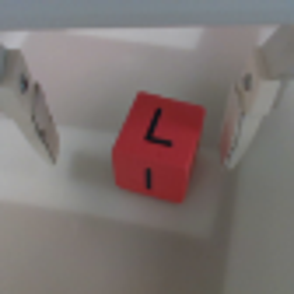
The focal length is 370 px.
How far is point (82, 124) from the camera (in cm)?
20.4
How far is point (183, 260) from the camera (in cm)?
16.7
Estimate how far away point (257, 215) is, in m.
0.177
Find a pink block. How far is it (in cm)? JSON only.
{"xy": [159, 145], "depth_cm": 15.8}
